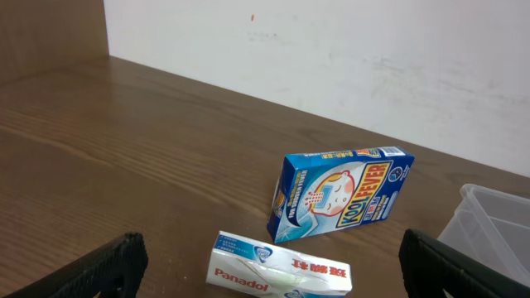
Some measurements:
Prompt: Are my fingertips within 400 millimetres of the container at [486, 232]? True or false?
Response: true

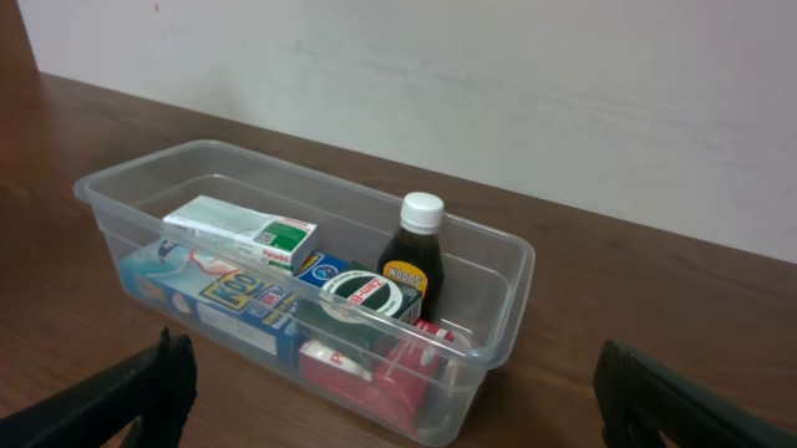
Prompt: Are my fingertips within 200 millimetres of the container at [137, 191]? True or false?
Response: false

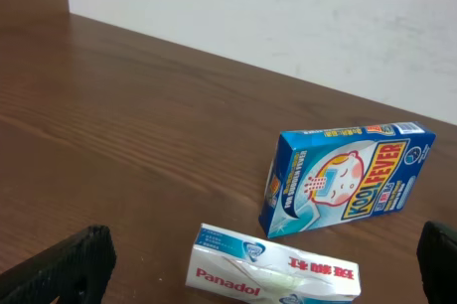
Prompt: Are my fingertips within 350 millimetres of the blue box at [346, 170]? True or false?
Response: true

